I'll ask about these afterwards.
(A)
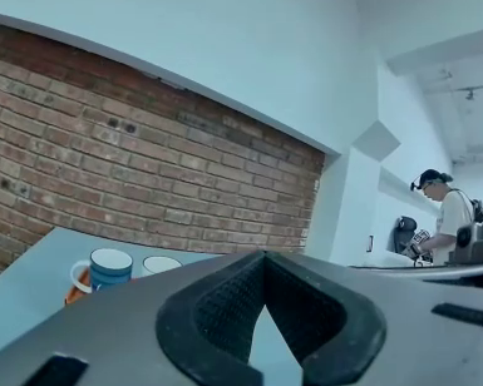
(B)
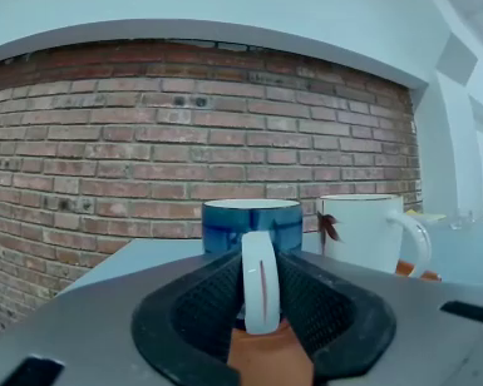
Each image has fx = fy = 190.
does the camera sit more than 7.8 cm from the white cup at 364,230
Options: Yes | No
Yes
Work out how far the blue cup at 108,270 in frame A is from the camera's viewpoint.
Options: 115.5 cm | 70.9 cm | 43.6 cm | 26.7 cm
26.7 cm
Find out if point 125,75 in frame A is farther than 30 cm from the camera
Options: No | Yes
Yes
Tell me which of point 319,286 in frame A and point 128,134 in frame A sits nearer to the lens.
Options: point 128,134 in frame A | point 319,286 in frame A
point 319,286 in frame A
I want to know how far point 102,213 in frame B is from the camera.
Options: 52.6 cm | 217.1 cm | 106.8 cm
52.6 cm
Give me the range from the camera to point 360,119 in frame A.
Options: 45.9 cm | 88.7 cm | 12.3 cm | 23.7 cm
88.7 cm
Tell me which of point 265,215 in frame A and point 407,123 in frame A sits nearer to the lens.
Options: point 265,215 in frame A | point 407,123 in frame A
point 265,215 in frame A
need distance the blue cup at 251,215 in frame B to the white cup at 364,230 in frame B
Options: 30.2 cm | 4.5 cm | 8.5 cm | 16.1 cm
8.5 cm
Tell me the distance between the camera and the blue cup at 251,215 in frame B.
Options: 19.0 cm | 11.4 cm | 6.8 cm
11.4 cm
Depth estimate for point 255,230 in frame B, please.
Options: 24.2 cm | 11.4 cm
11.4 cm
